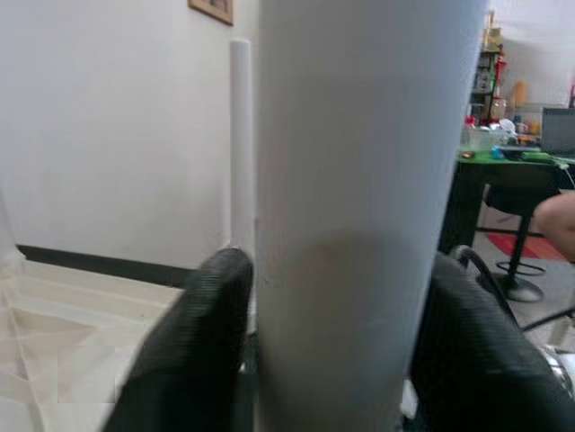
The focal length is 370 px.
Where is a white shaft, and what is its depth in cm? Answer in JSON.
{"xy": [366, 83], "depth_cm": 5.6}
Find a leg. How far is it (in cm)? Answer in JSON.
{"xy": [558, 225], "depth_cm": 118.6}
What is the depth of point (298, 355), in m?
0.07
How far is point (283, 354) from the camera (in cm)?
7.1
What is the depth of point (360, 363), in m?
0.07
